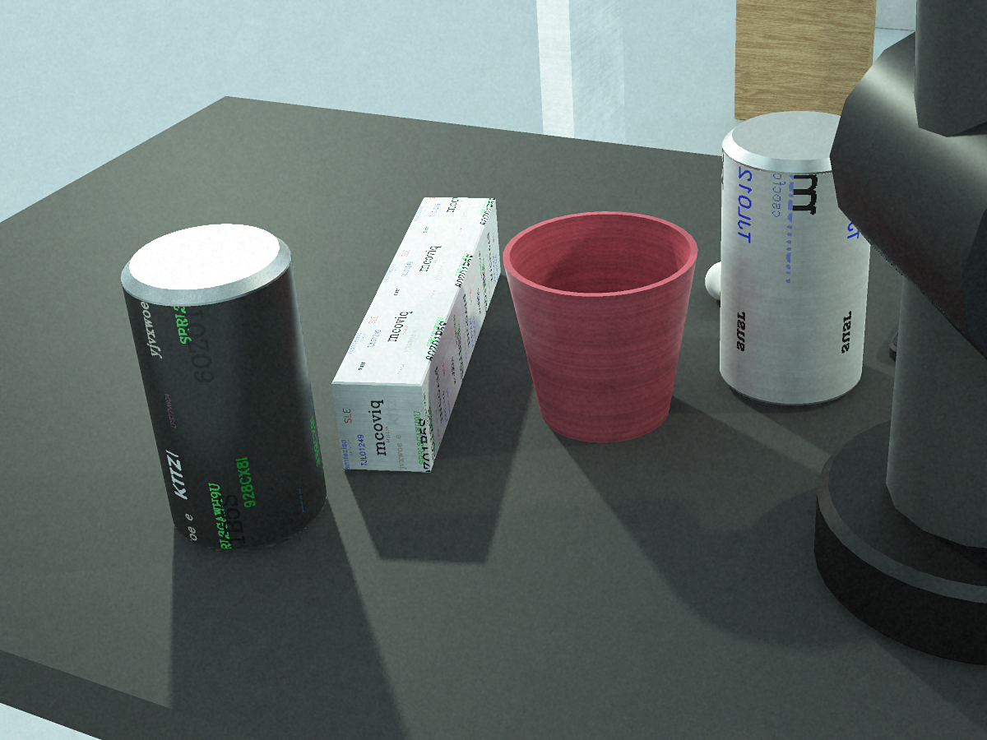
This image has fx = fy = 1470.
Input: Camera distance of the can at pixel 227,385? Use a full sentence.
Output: The can at pixel 227,385 sits 0.564 meters from the camera.
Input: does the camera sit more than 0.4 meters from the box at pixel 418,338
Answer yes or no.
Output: yes
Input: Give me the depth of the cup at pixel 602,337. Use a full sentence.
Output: The cup at pixel 602,337 sits 0.623 meters from the camera.
